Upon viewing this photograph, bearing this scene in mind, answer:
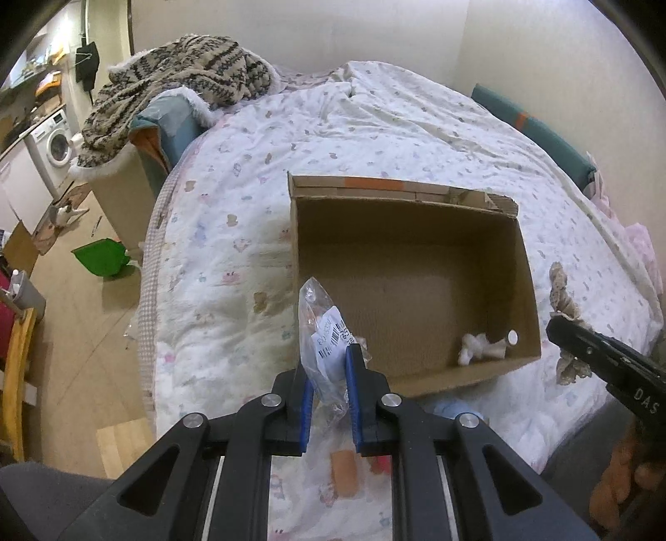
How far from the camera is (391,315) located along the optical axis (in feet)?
1.028

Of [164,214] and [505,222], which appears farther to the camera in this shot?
[164,214]

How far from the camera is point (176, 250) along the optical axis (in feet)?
1.048

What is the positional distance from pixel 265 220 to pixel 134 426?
0.641 meters

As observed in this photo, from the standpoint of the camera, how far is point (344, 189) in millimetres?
400

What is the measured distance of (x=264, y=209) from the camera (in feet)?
1.378

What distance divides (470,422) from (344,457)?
0.216 metres

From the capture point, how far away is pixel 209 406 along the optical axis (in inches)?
9.24

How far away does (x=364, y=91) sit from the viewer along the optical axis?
0.863 metres

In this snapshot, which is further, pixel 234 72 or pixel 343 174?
pixel 234 72

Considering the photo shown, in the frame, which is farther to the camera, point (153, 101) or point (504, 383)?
point (153, 101)

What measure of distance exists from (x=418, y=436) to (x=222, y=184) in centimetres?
45.3

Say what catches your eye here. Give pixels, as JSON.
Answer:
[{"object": "crinkled barcode-labelled clear plastic bag", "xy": [323, 333]}]

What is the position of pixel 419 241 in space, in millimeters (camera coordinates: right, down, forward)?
(123, -57, 333)

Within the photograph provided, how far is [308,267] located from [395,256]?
0.382ft

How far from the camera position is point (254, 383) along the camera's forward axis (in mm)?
258

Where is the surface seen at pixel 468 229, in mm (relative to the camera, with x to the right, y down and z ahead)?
(183, -70, 296)

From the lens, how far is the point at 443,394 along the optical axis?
0.897ft
